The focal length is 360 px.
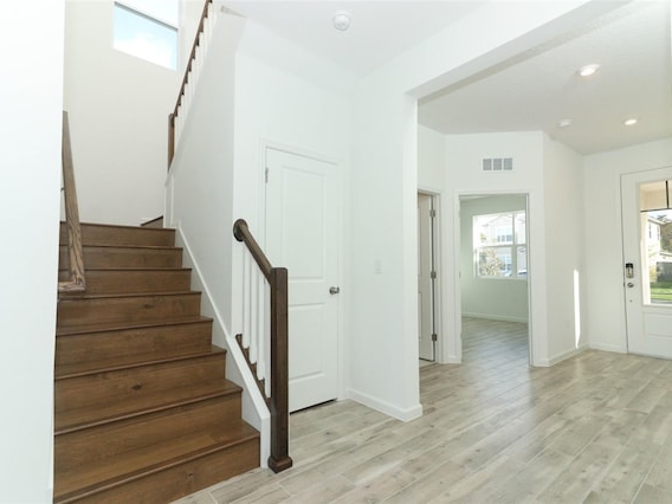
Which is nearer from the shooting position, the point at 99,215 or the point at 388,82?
the point at 388,82

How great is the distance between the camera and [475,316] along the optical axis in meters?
7.95

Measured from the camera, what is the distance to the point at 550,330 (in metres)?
4.31

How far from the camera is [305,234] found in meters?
2.98

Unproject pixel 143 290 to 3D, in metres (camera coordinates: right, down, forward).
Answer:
(-1.55, 0.31, 2.88)

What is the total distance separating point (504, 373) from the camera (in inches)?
154

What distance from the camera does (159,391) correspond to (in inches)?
85.7

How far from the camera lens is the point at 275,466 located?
6.59 ft

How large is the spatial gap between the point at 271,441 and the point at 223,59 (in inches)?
108

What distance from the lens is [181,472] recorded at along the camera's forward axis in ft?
5.91

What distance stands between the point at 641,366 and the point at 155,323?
17.1 ft

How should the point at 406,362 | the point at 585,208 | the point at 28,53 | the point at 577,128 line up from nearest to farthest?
the point at 28,53, the point at 406,362, the point at 577,128, the point at 585,208

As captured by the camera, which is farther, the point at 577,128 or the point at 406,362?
the point at 577,128

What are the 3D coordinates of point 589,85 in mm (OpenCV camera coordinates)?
(2343, -1535, 3316)

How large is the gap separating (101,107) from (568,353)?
669 cm

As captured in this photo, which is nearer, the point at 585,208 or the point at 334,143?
the point at 334,143

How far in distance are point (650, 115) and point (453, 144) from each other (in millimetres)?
2026

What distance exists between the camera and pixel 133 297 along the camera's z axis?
257 centimetres

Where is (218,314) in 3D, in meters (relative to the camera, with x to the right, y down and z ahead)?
(-0.87, 0.46, 2.65)

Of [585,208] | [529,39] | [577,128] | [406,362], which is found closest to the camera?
[529,39]

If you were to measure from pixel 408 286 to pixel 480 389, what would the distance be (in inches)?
56.3

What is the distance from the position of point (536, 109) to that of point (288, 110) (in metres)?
2.69

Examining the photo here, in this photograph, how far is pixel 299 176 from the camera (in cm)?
296
